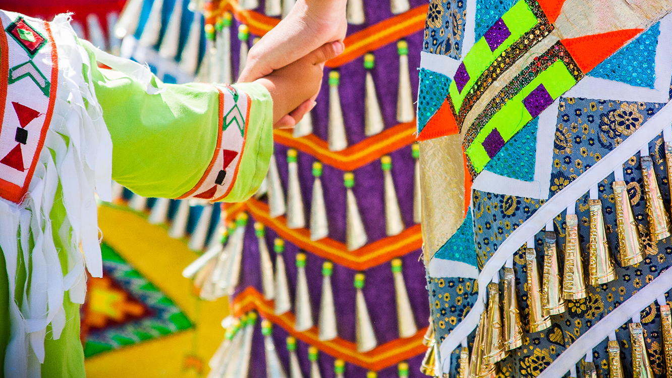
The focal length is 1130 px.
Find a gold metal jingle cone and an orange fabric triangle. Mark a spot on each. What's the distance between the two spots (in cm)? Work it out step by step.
Gold metal jingle cone: pixel (551, 278), depth ≈ 131.3 cm
Orange fabric triangle: pixel (597, 47), depth ≈ 129.8 cm
Offset in the image plane ≈ 27.4 cm
Depth offset = 131.3 - 129.8 = 1.5 cm
Straight-line distance = √(offset in the image plane² + depth offset²) = √(27.4² + 1.5²) = 27.4 cm
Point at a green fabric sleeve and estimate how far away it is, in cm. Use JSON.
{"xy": [175, 131], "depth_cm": 157.1}
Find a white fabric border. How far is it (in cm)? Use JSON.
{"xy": [576, 192], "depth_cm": 131.0}
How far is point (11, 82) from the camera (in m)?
1.370
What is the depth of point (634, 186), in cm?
129.6
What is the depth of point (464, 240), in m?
1.518
